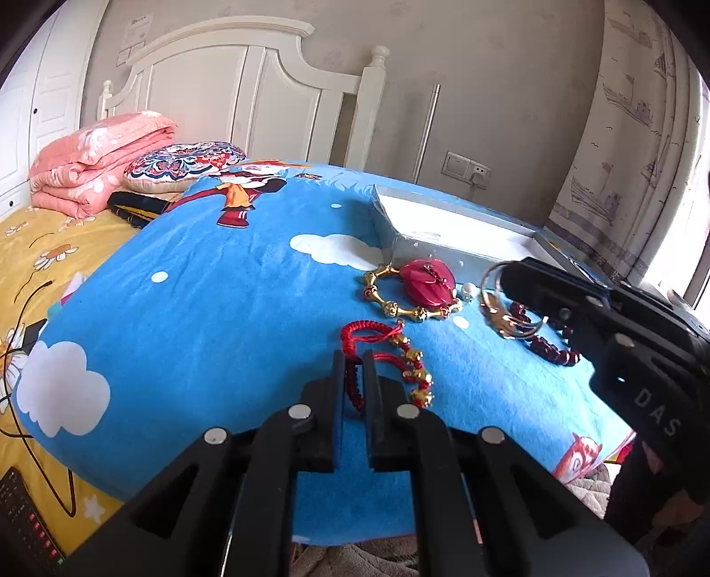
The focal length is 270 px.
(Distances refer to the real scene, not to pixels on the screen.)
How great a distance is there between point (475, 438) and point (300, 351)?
0.312 feet

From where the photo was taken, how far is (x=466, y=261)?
8.49 inches

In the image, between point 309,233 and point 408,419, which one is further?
point 309,233

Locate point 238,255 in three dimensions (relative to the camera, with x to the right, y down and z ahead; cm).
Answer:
(-9.0, -2.9, 19.7)

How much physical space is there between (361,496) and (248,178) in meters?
0.399

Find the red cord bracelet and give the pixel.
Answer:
[376, 337]

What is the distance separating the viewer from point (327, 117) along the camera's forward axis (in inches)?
30.49

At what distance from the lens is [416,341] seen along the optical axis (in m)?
0.161

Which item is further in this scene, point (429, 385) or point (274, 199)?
point (274, 199)

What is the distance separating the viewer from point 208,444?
0.202 ft

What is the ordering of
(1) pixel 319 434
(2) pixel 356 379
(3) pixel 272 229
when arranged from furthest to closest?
1. (3) pixel 272 229
2. (2) pixel 356 379
3. (1) pixel 319 434

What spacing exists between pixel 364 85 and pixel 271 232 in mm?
751

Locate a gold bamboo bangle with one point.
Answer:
[396,310]

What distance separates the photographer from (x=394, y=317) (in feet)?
0.570

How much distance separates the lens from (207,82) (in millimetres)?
714

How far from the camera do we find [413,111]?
763 mm

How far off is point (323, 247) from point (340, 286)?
57mm

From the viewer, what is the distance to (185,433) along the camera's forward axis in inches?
3.30

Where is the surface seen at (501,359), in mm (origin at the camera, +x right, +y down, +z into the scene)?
(99, 45, 161)
